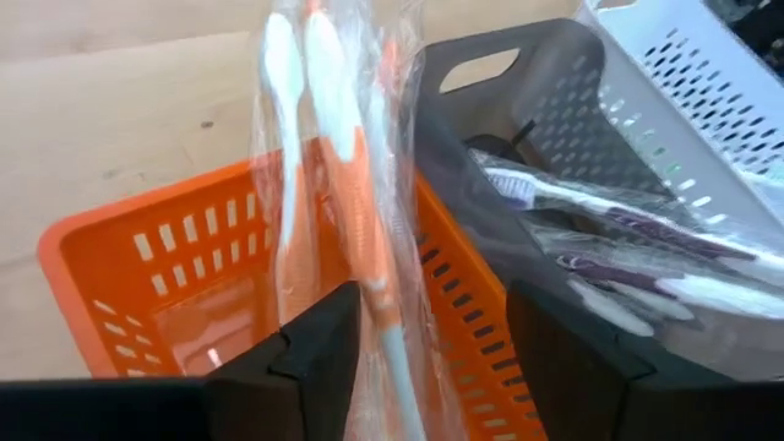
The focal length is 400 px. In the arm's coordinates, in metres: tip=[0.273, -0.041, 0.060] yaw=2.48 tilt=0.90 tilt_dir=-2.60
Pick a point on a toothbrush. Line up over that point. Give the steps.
Toothbrush: pixel (344, 147)
Spot straight below the gripper: (404, 308)
Offset right in the image ≈ -0.027 m
Offset up in the image ≈ 0.043 m
Image right, in the arm's axes = (cos(yaw), sin(yaw)) = (cos(2.48), sin(2.48)) = (-0.789, 0.614)
Image up, in the arm's axes = (-sin(yaw), cos(yaw)) = (-0.614, -0.789)
Move = offset right × image right + offset up × image up = -0.027 × (-0.789, 0.614) + 0.043 × (-0.614, -0.789) = (-0.005, -0.051) m
Target = tip + move = (0.273, -0.041) + (-0.005, -0.051) = (0.268, -0.092) m
Length of the move = √((-0.005)² + (-0.051)²) = 0.051 m
Already lined up (within 0.02 m)? 0.051 ≥ 0.02, so no
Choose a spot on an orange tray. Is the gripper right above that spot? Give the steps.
Orange tray: pixel (156, 259)
Spot straight below the gripper: (404, 308)
Offset right in the image ≈ -0.075 m
Offset up in the image ≈ 0.015 m
Image right, in the arm's axes = (cos(yaw), sin(yaw)) = (cos(2.48), sin(2.48)) = (-0.789, 0.614)
Image up, in the arm's axes = (-sin(yaw), cos(yaw)) = (-0.614, -0.789)
Move = offset right × image right + offset up × image up = -0.075 × (-0.789, 0.614) + 0.015 × (-0.614, -0.789) = (0.050, -0.058) m
Target = tip + move = (0.273, -0.041) + (0.050, -0.058) = (0.323, -0.099) m
Length of the move = √(0.050² + (-0.058)²) = 0.077 m
Lined up (within 0.02 m)? 0.077 ≥ 0.02, so no
